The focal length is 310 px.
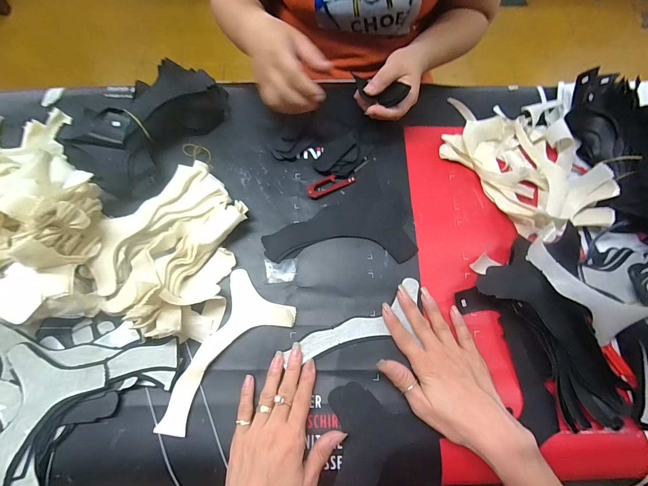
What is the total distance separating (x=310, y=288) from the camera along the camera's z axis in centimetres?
37.8

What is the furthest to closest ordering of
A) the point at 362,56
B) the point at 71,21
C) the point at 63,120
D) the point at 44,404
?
the point at 71,21, the point at 362,56, the point at 63,120, the point at 44,404

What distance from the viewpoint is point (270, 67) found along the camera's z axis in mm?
363

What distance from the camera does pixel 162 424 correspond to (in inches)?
12.57

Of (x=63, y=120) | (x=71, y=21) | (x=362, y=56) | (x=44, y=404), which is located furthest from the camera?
(x=71, y=21)

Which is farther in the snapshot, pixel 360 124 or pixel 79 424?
pixel 360 124

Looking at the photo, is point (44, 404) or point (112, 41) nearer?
point (44, 404)

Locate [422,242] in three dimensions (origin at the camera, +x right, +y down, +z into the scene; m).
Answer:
(0.128, -0.001, 0.396)

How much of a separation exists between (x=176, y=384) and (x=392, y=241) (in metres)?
0.300

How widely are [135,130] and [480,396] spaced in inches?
19.61

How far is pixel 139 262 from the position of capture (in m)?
0.345

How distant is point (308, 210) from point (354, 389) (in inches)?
8.91

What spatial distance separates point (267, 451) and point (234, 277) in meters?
0.186

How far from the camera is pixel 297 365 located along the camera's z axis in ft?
1.111

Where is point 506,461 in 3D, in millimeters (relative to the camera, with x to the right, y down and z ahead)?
(157, 188, 260)

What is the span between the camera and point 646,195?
361 mm

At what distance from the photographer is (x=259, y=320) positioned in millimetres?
360

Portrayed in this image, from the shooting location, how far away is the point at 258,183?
0.421 meters

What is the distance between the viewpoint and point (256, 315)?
0.362 m

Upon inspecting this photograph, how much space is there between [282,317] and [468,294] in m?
0.229

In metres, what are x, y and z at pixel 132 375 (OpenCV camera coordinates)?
(-0.206, 0.142, 0.331)

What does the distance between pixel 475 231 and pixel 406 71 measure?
227 millimetres

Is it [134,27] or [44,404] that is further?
[134,27]
